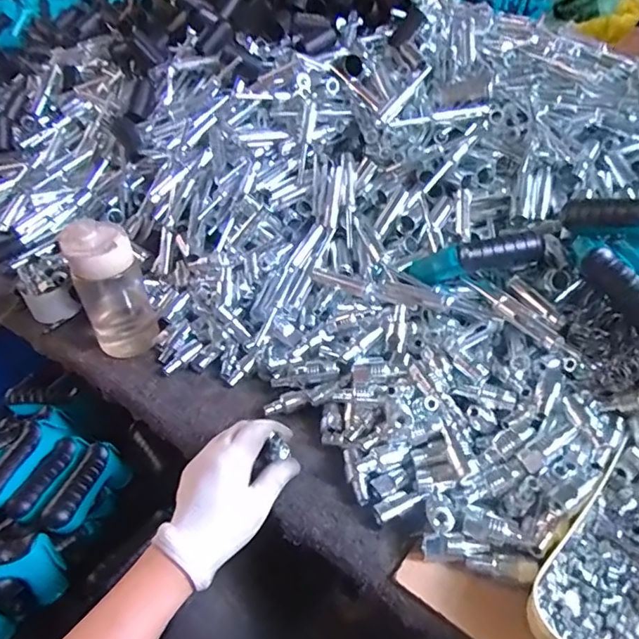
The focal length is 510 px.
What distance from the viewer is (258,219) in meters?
0.653

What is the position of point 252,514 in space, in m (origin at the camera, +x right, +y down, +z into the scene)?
(-0.057, 0.163, 0.424)

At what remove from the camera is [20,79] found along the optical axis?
1.288 m

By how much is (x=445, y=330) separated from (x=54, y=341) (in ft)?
1.721

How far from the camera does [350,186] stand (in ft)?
2.183

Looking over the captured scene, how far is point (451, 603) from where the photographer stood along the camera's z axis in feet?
1.234

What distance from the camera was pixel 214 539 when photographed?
41.0 cm

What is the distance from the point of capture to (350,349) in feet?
1.715

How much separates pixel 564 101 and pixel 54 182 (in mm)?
791

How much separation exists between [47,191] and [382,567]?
0.798 metres

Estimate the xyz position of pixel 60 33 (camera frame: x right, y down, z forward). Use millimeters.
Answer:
(-604, -666, 1219)

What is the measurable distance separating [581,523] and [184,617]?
15.59 inches

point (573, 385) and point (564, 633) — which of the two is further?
point (573, 385)

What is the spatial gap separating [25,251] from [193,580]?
64.0cm

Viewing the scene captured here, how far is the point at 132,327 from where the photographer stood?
655 mm

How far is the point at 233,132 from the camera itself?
2.454 ft

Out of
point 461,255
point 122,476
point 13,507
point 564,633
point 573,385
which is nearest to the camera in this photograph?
point 564,633

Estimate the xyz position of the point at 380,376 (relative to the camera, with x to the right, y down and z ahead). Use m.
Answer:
(0.059, 0.055, 0.486)

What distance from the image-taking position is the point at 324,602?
84.4cm

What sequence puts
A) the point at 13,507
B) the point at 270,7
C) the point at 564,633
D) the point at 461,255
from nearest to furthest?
the point at 564,633, the point at 461,255, the point at 13,507, the point at 270,7

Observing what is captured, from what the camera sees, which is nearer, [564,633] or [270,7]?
[564,633]

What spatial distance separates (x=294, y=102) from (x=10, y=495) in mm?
626
